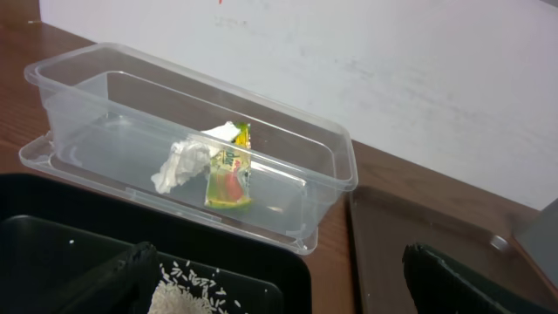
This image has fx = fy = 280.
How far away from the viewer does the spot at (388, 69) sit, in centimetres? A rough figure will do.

around 55 cm

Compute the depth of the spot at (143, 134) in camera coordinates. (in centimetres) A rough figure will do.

around 26 cm

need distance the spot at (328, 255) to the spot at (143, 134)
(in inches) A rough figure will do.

around 9 in

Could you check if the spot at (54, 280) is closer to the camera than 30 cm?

yep

